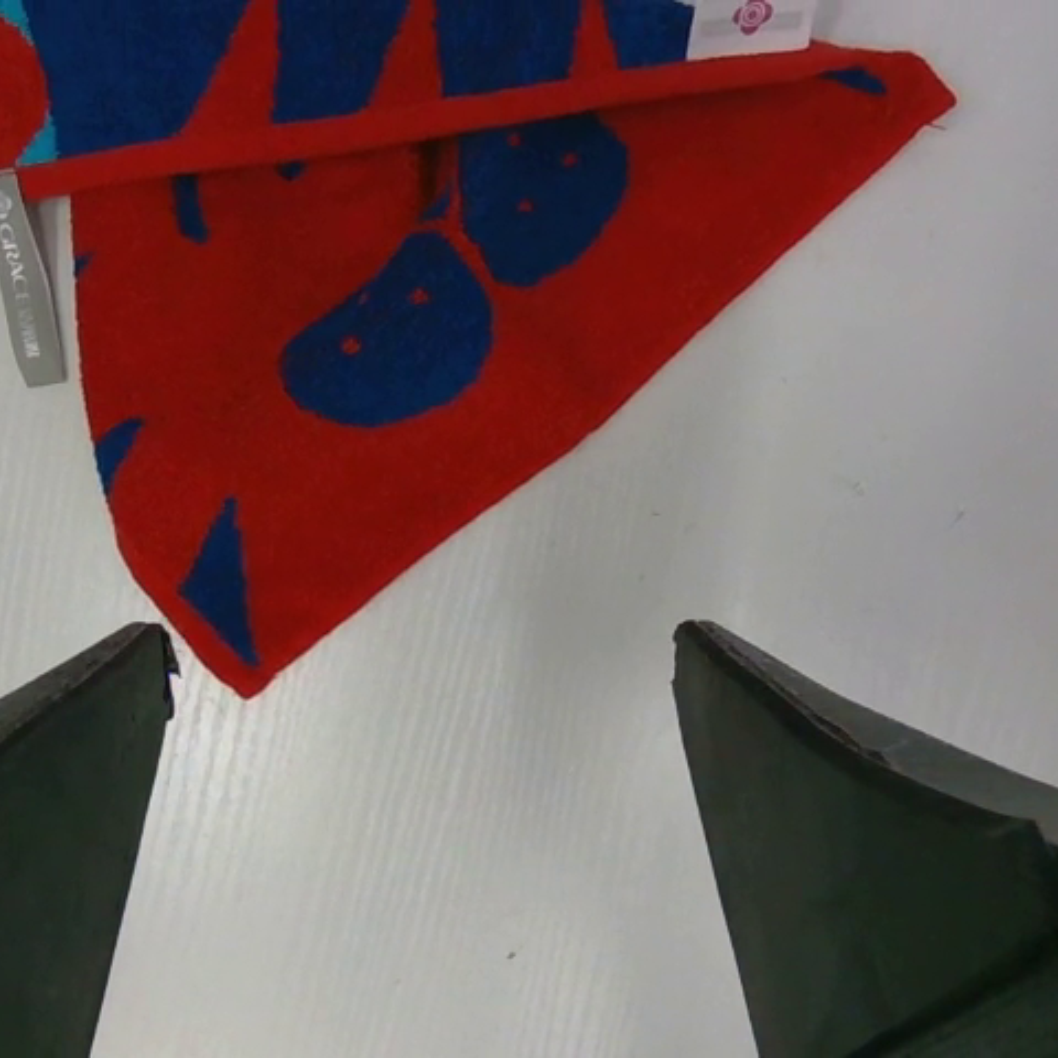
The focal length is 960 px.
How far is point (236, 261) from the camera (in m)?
0.26
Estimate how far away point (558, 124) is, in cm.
24.5
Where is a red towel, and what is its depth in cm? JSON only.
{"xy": [428, 208], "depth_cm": 25.4}
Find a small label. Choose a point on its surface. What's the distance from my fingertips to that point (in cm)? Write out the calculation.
Where the fingertips would meet: pixel (416, 640), depth ≈ 15.0 cm
Small label: pixel (7, 214), depth ≈ 27.4 cm
Ahead = object depth − fingertip depth = 27.4 − 15.0 = 12.4 cm
Right of the fingertips ≈ -12.0 cm
Down from the fingertips ≈ -10.9 cm
Total distance = √(ahead² + right² + down²) = √(12.4² + (-12.0)² + (-10.9)²) = 20.4 cm
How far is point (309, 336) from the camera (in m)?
0.26
